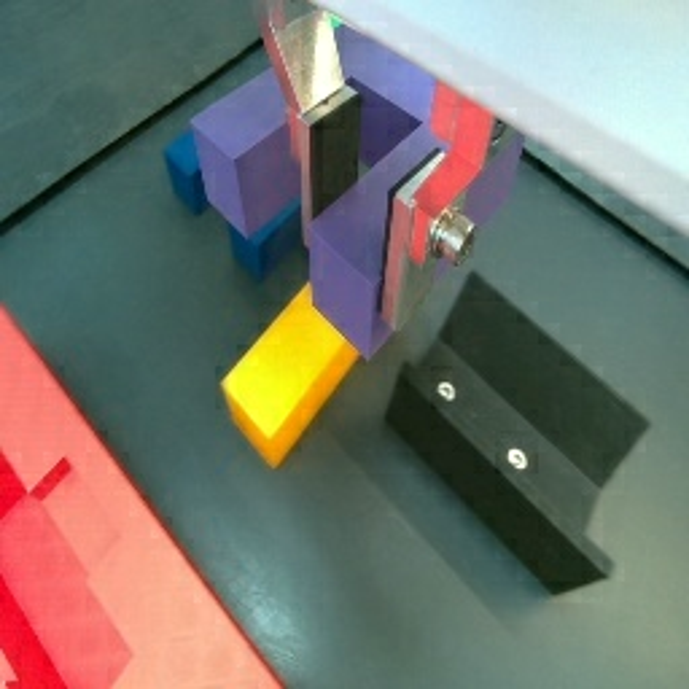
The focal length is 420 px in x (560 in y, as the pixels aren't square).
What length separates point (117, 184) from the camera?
0.33 metres

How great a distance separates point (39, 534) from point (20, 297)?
13.2cm

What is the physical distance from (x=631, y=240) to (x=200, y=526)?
0.36 m

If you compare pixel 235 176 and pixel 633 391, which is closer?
pixel 235 176

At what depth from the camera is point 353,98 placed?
133mm

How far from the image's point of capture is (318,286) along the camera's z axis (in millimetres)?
155

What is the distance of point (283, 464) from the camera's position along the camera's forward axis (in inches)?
9.83

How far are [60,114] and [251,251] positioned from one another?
173 mm

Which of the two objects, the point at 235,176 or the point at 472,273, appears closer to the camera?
the point at 235,176

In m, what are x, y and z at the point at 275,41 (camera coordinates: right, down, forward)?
(-0.017, -0.063, 0.116)

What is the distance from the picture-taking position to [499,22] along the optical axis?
0.198 feet

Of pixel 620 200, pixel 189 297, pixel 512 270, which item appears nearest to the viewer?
pixel 189 297

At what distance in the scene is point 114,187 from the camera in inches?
12.89

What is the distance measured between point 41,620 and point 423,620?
190mm

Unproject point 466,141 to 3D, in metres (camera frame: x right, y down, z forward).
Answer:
(0.030, -0.036, 0.098)

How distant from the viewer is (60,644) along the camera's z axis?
7.84 inches

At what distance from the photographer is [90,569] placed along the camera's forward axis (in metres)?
0.18

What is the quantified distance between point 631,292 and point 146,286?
360 mm

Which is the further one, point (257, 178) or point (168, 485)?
point (168, 485)

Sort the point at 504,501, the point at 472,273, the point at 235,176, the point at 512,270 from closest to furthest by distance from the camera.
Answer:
the point at 235,176, the point at 504,501, the point at 472,273, the point at 512,270

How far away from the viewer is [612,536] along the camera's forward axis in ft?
0.81

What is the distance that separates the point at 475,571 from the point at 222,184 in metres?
0.20

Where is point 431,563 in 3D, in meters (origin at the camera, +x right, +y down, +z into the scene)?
(0.053, 0.090, 0.233)
